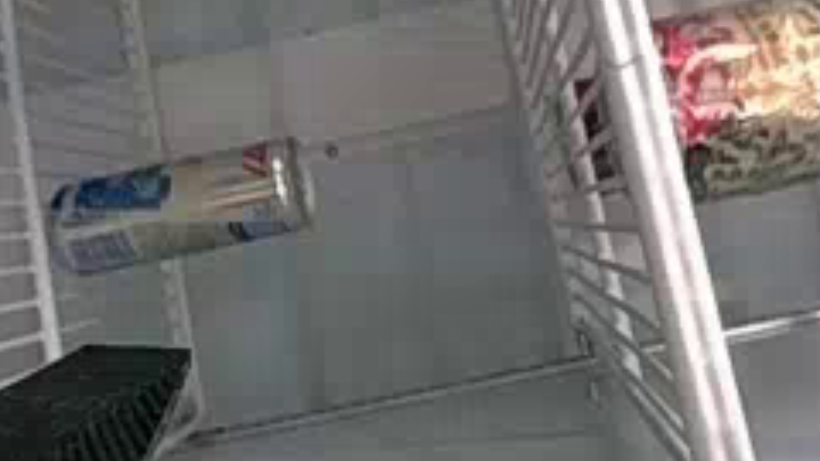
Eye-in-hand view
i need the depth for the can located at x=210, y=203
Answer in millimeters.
About 386 millimeters from the camera.
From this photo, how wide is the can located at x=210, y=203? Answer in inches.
My estimate is 1.9 inches.
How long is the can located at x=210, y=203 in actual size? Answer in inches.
It comes to about 5.4 inches.
